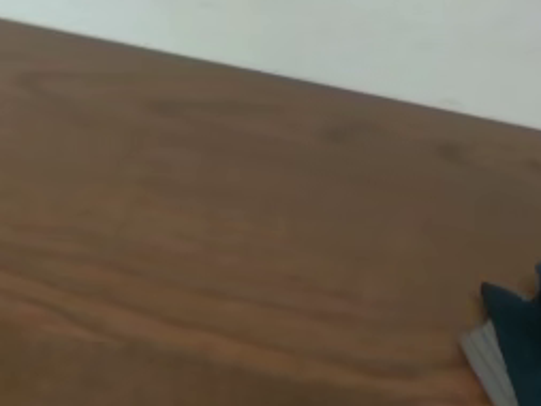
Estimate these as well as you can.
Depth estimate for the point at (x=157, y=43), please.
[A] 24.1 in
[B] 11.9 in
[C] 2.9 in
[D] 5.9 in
[A]
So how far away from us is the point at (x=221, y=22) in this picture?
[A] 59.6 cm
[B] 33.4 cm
[A]
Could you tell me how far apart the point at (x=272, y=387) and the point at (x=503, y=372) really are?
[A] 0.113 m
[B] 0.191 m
[A]
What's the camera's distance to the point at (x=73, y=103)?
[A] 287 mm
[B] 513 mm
[B]
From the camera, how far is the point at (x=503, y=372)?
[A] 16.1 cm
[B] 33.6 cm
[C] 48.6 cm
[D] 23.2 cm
[B]
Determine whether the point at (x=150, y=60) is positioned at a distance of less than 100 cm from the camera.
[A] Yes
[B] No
[A]
